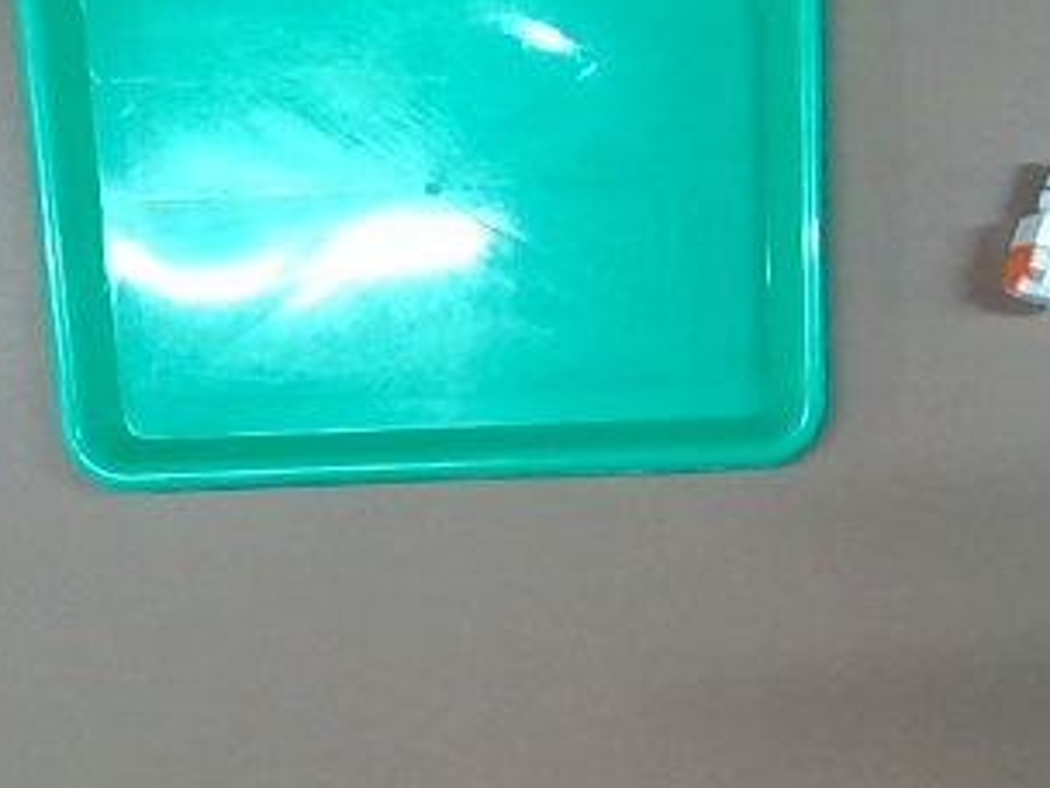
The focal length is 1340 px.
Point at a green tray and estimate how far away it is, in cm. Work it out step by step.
Location: (440, 160)
Edge pixels: (34, 190), (825, 159)
Size in pixels = √((825 − 34)² + (190 − 159)²) = 792 px
Real size ≈ 34.0 cm
Depth = focal length × real size / size in pixels = 1340 × 34.0 / 792 = 57.5 cm
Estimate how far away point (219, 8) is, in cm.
57.7
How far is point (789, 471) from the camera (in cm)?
61.9
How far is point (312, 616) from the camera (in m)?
0.63
